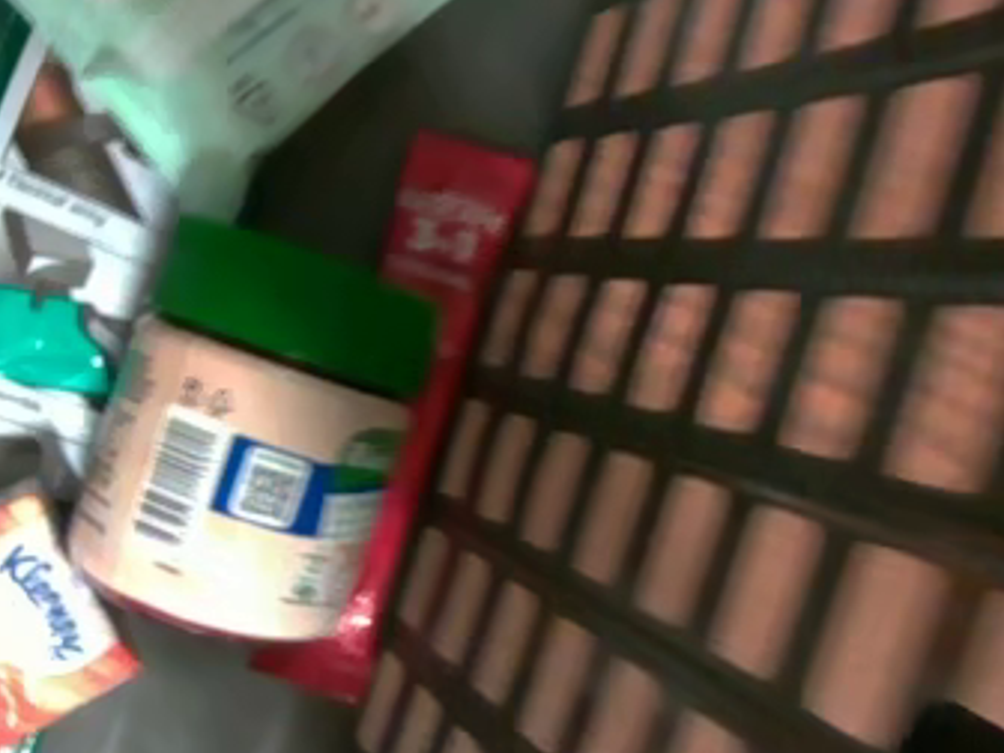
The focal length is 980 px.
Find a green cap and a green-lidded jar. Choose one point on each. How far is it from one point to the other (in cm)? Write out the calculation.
Green cap: pixel (255, 291), depth ≈ 20.1 cm
Green-lidded jar: pixel (276, 375), depth ≈ 20.1 cm
Gap across the image ≈ 1.8 cm
Depth gap = 20.1 − 20.1 = 0.0 cm
Total distance = √(gap across the image² + depth gap²) = √(1.8² + 0.0²) = 1.8 cm
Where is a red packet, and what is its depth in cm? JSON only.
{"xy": [467, 183], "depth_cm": 26.6}
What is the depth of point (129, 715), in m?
0.267
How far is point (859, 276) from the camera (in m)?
0.158
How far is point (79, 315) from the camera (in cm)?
23.9
